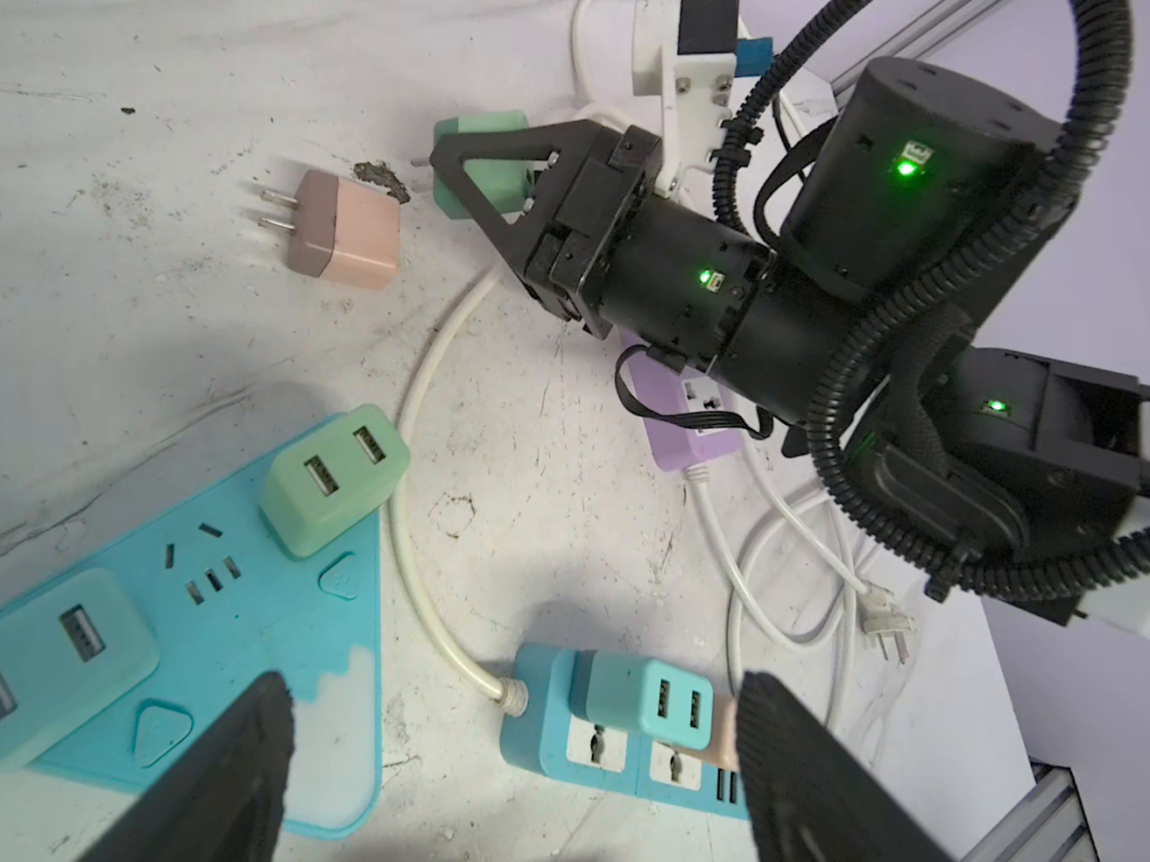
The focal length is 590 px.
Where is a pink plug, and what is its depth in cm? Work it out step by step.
Pixel: (349, 242)
Endpoints: (318, 278), (351, 180)
Size in pixels = √((351 − 318)² + (278 − 180)²) = 103 px
Physical size ≈ 4.6 cm
Depth = focal length × physical size ÷ size in pixels = 590 × 4.6 ÷ 103 = 26.3 cm
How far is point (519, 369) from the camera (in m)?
0.338
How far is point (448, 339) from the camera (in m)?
0.308
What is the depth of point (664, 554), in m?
0.360
